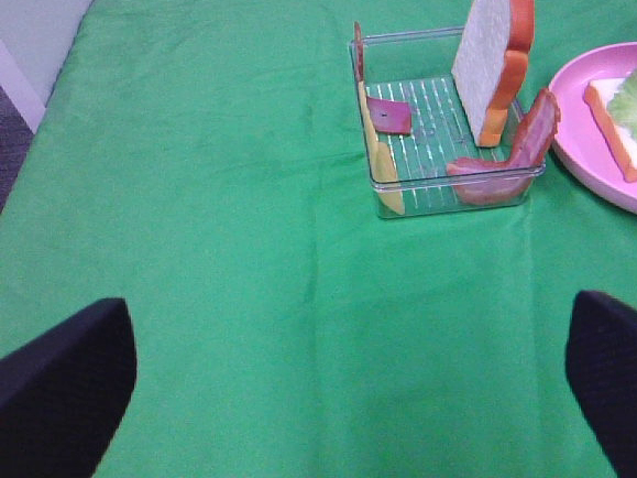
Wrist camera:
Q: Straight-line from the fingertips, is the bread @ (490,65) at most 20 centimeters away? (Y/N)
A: N.
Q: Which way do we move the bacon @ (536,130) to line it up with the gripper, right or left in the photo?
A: Left.
